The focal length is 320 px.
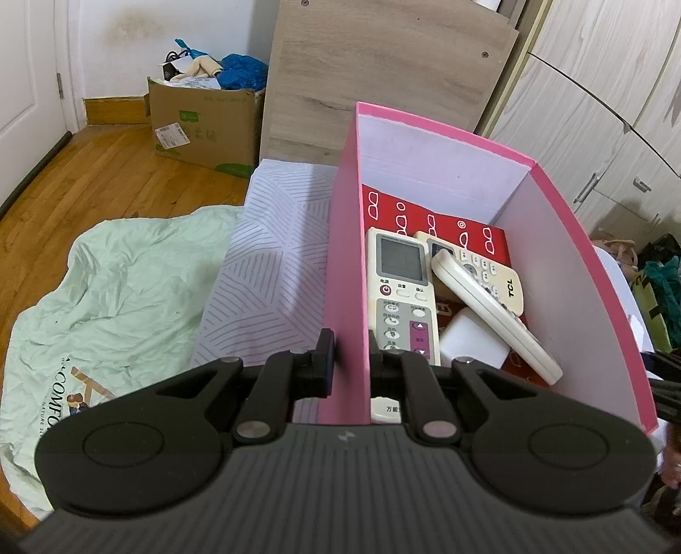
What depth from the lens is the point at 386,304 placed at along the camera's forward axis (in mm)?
209

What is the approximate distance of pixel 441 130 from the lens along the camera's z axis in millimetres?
276

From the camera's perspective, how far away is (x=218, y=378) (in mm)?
77

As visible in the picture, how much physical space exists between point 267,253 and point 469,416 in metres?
0.226

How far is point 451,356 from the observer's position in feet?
0.659

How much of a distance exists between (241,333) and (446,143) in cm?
25.0

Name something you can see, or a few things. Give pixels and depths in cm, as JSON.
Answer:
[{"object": "green blanket", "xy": [127, 281], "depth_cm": 54.6}, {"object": "slim white remote", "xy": [493, 315], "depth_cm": 21.5}, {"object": "TCL remote", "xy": [506, 281], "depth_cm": 28.7}, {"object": "pink box", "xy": [447, 170], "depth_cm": 30.8}, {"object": "red patterned pack", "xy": [425, 217], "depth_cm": 32.2}, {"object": "white adapter", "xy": [470, 341], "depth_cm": 21.1}]

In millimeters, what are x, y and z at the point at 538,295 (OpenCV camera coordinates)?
(191, 32, 272)

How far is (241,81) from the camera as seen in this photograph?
2.338 ft

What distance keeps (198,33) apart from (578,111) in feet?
3.541

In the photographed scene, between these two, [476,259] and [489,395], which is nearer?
[489,395]

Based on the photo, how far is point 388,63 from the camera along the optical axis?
0.526 meters

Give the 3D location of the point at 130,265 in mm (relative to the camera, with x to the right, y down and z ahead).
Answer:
(-453, 4, 567)

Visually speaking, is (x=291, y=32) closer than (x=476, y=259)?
No

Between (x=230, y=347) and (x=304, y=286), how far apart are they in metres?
0.080

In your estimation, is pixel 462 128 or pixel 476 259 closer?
pixel 476 259

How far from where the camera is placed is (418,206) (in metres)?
0.325

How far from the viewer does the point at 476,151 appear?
290 mm
